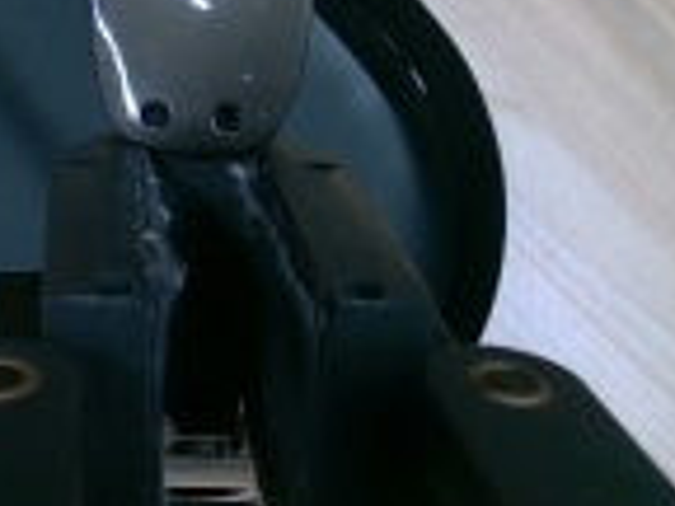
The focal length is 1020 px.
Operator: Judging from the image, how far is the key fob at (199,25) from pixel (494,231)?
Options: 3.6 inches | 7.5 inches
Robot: 7.5 inches
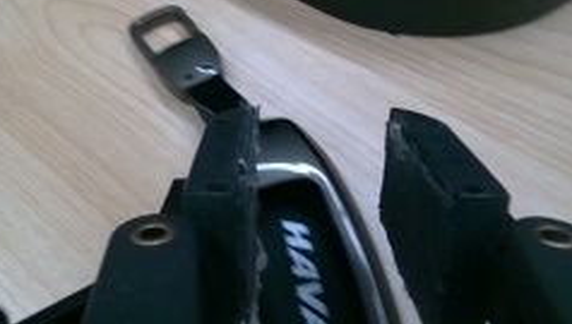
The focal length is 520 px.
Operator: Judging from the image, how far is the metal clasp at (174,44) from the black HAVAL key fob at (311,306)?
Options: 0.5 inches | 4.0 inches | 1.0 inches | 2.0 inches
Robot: 4.0 inches
